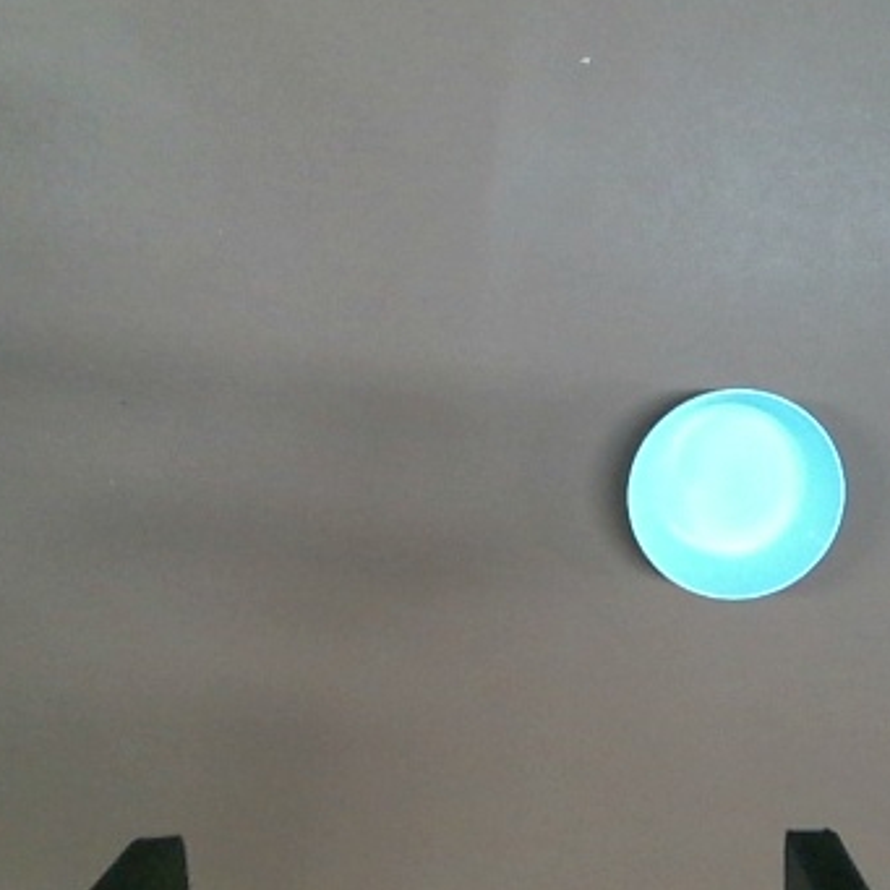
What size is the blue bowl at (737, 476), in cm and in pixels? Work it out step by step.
True size: about 12.1 cm
Edge pixels: (627, 494), (844, 494)
Size in pixels = 844 - 627 = 217 px
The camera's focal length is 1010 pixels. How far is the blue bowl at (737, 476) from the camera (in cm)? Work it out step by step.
Distance = focal length * true size / size in pixels = 1010 * 12.1 / 217 = 56.3 cm
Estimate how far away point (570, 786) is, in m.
0.64
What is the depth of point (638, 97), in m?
0.56
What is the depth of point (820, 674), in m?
0.62
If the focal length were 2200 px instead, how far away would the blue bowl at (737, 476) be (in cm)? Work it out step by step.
Distance = focal length * true size / size in pixels = 2200 * 12.1 / 217 = 122.7 cm
